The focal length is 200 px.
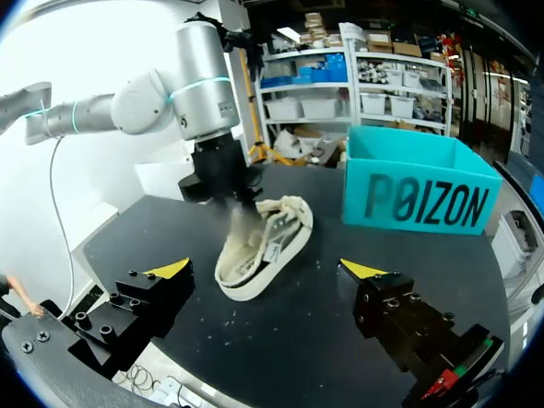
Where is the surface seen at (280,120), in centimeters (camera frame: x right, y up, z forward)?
(11.7, 108.4, 236.4)

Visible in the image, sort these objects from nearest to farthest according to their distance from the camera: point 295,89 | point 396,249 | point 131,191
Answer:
point 396,249 → point 131,191 → point 295,89

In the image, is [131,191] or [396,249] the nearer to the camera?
[396,249]

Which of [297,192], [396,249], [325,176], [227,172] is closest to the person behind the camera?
[227,172]

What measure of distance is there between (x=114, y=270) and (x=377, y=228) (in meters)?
0.648

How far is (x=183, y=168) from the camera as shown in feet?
1.681

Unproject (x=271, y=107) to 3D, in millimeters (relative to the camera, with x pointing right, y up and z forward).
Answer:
(-1, 1254, 2316)

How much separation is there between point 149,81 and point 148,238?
41.8 centimetres

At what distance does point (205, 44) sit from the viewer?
0.192 m

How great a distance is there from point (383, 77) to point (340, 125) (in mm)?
868

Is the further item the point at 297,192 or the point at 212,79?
the point at 297,192

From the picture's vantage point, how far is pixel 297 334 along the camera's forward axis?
9.18 inches

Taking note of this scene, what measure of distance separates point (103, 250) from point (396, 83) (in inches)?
103.01

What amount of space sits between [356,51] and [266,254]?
2.276 m

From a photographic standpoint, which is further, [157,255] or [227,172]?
[157,255]

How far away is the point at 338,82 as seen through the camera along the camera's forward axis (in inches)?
69.05

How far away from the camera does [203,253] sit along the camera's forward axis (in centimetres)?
39.8

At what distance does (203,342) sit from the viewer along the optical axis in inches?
9.07

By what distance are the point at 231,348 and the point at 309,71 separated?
2.420 metres

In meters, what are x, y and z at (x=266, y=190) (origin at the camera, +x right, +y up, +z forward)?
(-0.015, 0.042, 0.588)

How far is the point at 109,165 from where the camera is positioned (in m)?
1.135

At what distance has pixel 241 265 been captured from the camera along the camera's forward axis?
0.311m

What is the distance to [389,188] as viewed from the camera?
32.3 cm
